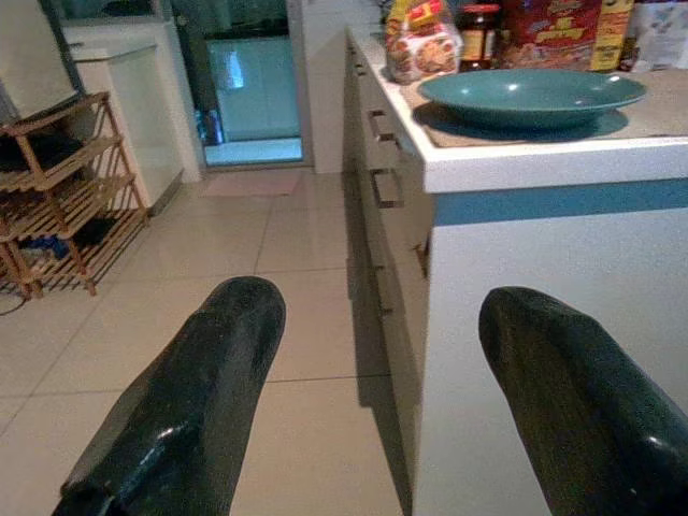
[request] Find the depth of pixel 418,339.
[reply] Roughly 23.0 in from the viewpoint.
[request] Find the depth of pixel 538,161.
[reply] Roughly 15.3 in from the viewpoint.
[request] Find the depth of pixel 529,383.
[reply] Roughly 3.2 in from the viewpoint.
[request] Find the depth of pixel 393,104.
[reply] Roughly 22.9 in from the viewpoint.
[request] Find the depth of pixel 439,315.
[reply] Roughly 19.8 in from the viewpoint.
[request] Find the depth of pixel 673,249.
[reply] Roughly 18.2 in from the viewpoint.
